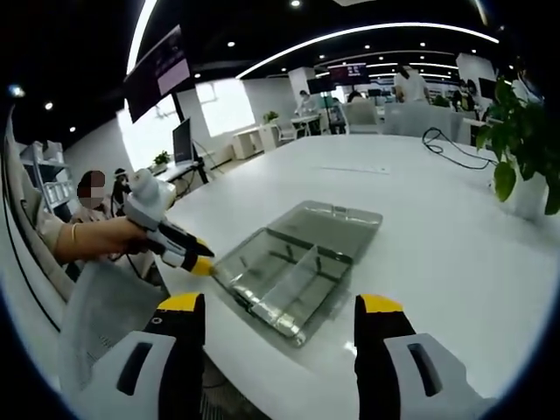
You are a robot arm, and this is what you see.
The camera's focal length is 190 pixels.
Of the two, pixel [396, 262] and the box located at [284, 267], the one nearest the camera is pixel [396, 262].
The estimated depth of pixel [155, 152] from the camera is 358 centimetres.
The picture puts pixel [321, 245] at a depth of 25 centimetres.
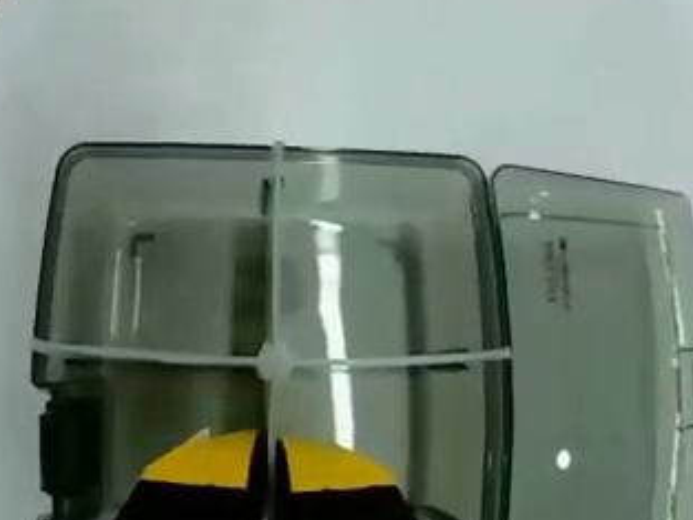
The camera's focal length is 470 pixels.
Of the two, pixel [49, 231] and pixel [658, 335], the one nearest the camera is pixel [49, 231].
The estimated depth of pixel [612, 198] from the camera is 15 centimetres.
The picture puts pixel [284, 472] at a depth of 9 centimetres.
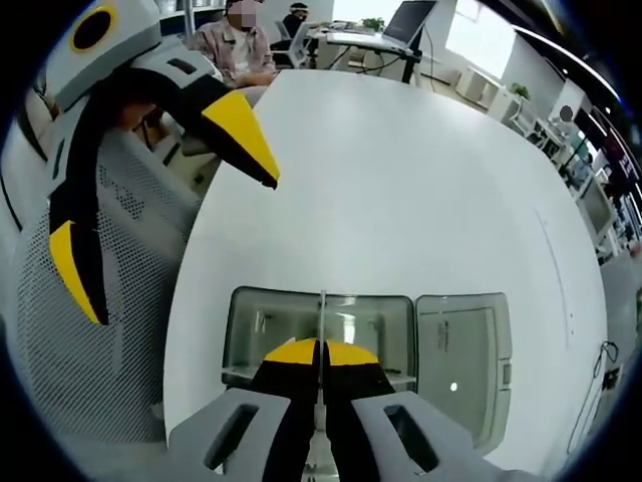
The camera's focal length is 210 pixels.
Of the two, pixel [464, 326] and pixel [294, 238], the one nearest the camera is pixel [464, 326].
The estimated depth of pixel [314, 402] from the camera is 6 centimetres.
The picture puts pixel [184, 387] at a depth of 12 centimetres.
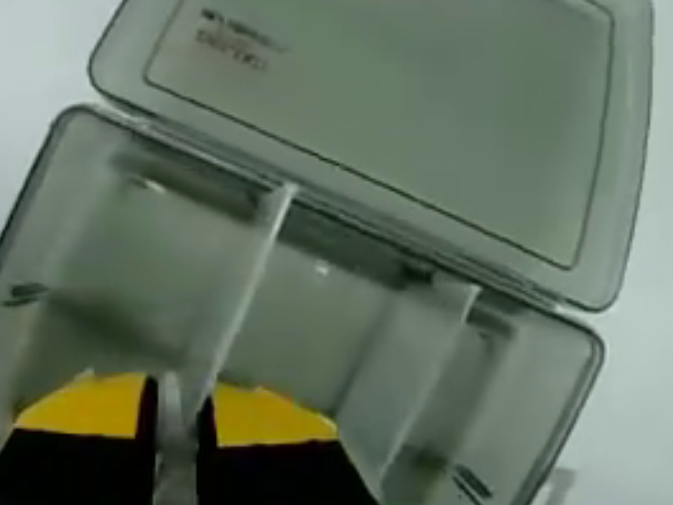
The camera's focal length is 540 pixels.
The estimated depth of the open plastic box located at [19, 271] from the camera is 12 centimetres.
The picture puts pixel [536, 70] at a depth of 15 centimetres.
